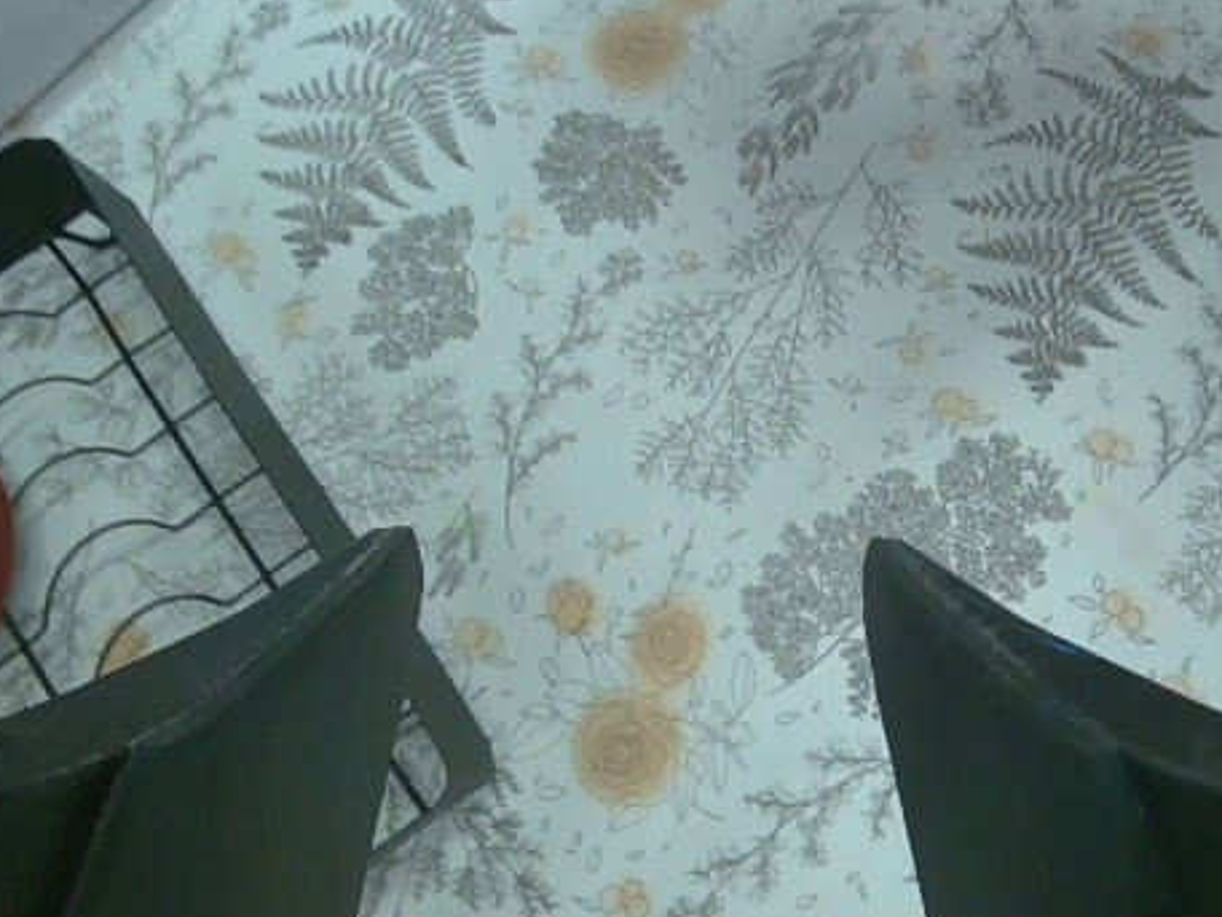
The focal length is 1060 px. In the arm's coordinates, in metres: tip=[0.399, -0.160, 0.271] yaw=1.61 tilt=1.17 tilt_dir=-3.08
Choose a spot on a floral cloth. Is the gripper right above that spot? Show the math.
Floral cloth: at (671, 234)
Spot straight below the gripper: (679, 671)
Gap right in the image ≈ -0.004 m
Gap up in the image ≈ 0.174 m
Image right, in the arm's axes = (cos(yaw), sin(yaw)) = (cos(1.61), sin(1.61)) = (-0.039, 0.999)
Image up, in the arm's axes = (-sin(yaw), cos(yaw)) = (-0.999, -0.039)
Move = gap right × image right + gap up × image up = -0.004 × (-0.039, 0.999) + 0.174 × (-0.999, -0.039) = (-0.174, -0.011) m
Target = tip + move = (0.399, -0.160) + (-0.174, -0.011) = (0.225, -0.171) m
Length of the move = √((-0.174)² + (-0.011)²) = 0.174 m
Lined up (within 0.02 m)? 0.174 ≥ 0.02, so no
